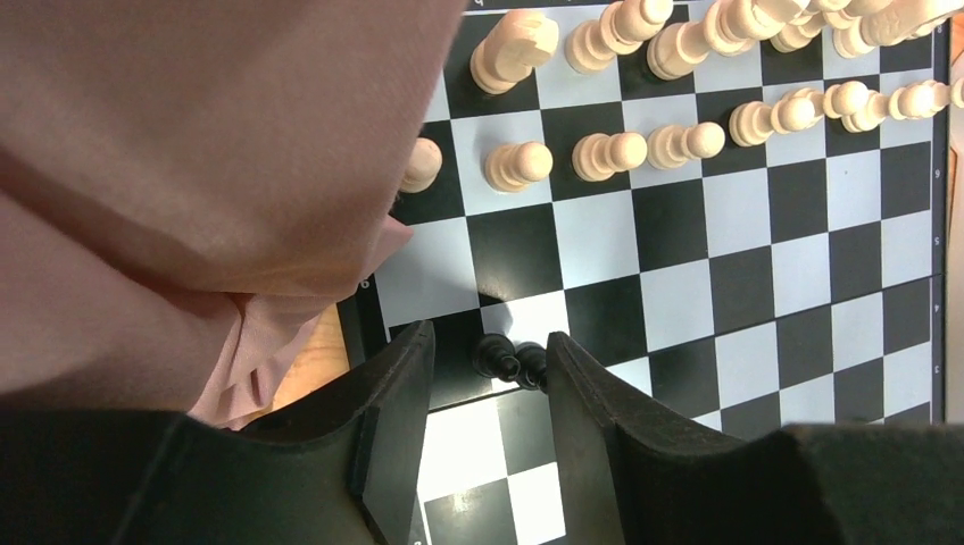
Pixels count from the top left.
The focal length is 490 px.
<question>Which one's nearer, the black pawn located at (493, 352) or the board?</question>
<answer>It's the black pawn.</answer>
